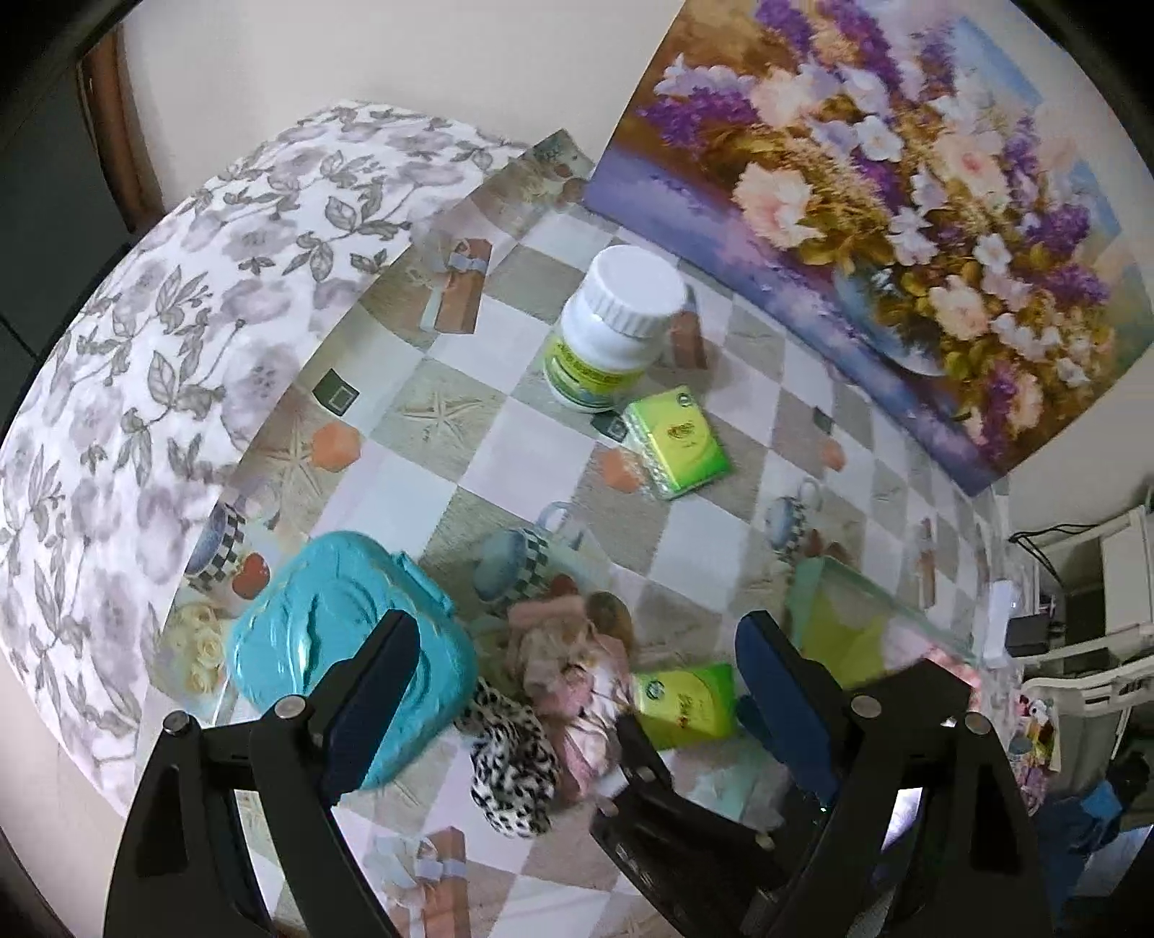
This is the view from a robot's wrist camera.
### A mislabeled point sits on the flower painting although it was supposed to mark the white bottle located at <614, 324>. Is the mistake an offset to the right or left?
right

### If the flower painting should be pushed away from the white bottle located at <614, 324>, do the fingers go on its left or right side in the camera image?
left

